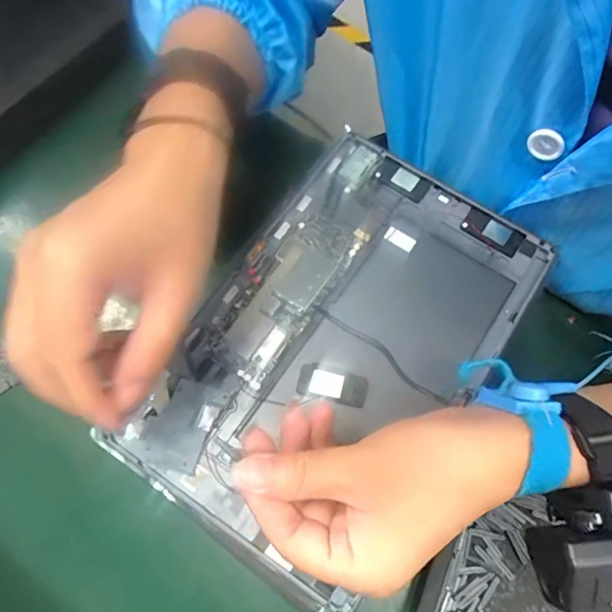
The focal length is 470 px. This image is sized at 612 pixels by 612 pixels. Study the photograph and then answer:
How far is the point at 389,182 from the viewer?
1.069 feet

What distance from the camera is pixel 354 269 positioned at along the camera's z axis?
30.6 cm

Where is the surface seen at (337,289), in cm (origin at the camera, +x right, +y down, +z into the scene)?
(2.1, -1.0, 30.2)

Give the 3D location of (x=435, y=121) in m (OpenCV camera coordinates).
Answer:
(0.085, -0.119, 0.308)

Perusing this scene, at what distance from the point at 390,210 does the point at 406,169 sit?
3.3cm

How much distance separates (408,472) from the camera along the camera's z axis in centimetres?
18.8

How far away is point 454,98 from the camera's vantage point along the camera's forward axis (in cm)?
28.4

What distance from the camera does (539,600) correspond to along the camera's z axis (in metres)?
0.255

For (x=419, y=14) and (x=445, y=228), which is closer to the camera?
(x=419, y=14)

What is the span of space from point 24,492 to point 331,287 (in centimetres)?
23.3

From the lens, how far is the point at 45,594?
0.943 feet

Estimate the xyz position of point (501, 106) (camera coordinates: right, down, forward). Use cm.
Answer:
(10.9, -11.0, 26.0)

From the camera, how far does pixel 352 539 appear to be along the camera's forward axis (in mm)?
190

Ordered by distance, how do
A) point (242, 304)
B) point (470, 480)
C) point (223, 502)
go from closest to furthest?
point (470, 480)
point (223, 502)
point (242, 304)

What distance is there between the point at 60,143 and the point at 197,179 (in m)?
0.264

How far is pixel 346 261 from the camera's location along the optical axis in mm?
307

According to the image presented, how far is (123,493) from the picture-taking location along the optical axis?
12.20 inches

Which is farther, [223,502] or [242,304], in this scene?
[242,304]

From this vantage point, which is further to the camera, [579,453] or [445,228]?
[445,228]

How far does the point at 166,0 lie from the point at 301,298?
19.3cm

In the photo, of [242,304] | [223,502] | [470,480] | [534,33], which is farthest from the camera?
[242,304]

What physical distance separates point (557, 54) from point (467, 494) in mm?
204

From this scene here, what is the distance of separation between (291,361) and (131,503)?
14.2 cm
